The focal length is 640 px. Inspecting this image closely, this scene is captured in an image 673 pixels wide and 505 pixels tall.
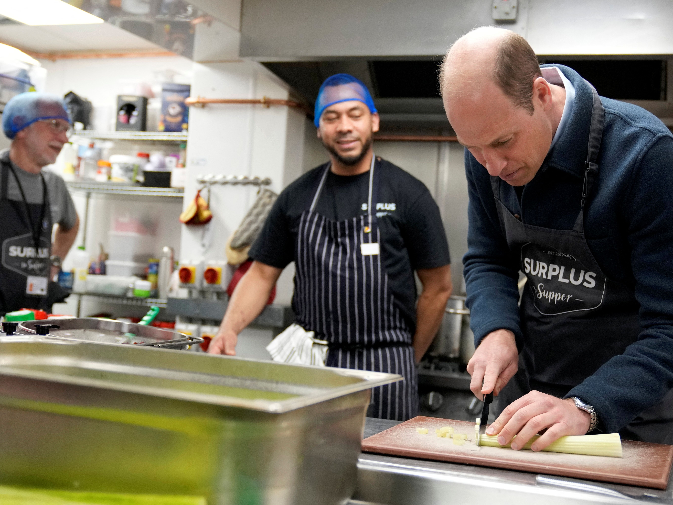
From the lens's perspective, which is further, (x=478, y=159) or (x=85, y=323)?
(x=85, y=323)

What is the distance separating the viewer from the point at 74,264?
369cm

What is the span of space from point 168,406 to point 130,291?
293cm

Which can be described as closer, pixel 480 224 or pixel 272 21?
pixel 480 224

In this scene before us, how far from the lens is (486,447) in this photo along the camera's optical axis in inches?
37.9

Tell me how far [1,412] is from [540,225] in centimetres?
97

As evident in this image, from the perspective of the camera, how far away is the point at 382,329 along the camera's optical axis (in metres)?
2.09

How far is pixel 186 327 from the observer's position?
2962mm

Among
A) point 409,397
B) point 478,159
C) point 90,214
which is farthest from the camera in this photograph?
point 90,214

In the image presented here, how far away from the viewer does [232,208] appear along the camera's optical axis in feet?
9.90

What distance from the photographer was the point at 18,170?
2.65 m

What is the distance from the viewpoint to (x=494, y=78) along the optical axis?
103 centimetres

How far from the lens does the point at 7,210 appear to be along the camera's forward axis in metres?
2.58

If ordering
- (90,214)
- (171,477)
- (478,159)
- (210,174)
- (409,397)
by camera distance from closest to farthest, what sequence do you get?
(171,477) → (478,159) → (409,397) → (210,174) → (90,214)

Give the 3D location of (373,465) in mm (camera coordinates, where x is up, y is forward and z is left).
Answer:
(-280, 839, -49)

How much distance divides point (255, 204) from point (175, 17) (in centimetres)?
84

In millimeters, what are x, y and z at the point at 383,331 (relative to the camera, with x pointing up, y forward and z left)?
(-258, 2089, -155)

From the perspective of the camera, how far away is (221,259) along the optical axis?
3022 millimetres

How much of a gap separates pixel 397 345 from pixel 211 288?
1.08 m

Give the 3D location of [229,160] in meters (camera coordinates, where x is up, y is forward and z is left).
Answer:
(0.44, 3.03, 0.51)

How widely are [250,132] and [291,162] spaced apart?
0.24 metres

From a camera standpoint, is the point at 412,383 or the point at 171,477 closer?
the point at 171,477

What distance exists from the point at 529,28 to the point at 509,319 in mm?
1219
